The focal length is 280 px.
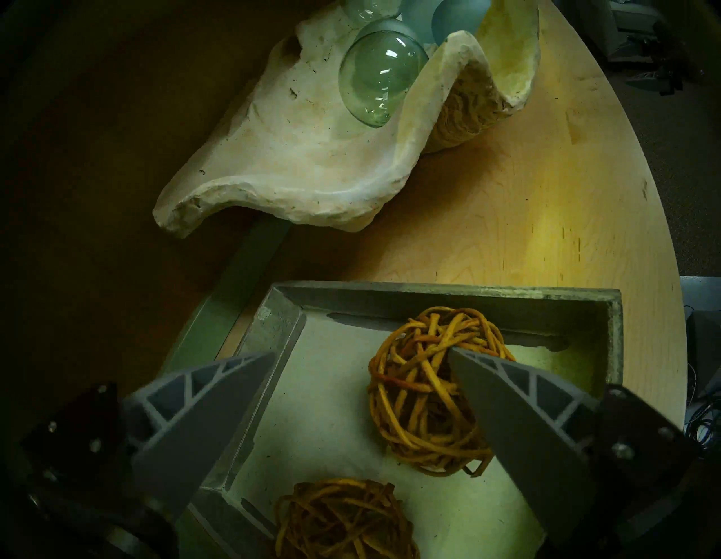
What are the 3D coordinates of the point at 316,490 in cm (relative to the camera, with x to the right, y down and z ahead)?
(-2.2, 10.5, 12.6)

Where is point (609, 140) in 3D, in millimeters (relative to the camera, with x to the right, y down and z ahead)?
(243, -137, 215)

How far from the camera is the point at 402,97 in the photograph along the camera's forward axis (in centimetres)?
27.9

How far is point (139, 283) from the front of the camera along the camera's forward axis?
28.5 centimetres

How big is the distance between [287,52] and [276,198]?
320 mm

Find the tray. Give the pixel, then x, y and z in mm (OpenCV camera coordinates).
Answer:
[469,291], at (65, 6, 160)

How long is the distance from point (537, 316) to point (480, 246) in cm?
9.5

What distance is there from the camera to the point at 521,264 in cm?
20.3

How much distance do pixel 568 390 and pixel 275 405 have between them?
240 millimetres

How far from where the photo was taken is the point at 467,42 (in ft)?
0.420

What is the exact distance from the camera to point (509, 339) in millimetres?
174

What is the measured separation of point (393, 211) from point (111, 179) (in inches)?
12.58

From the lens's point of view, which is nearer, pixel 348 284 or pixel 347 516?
pixel 347 516

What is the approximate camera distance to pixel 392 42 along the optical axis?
0.827ft

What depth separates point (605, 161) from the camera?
0.678 feet

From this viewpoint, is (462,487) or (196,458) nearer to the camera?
(196,458)

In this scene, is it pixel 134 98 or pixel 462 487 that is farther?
pixel 134 98

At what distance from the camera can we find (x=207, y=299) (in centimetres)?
33.4
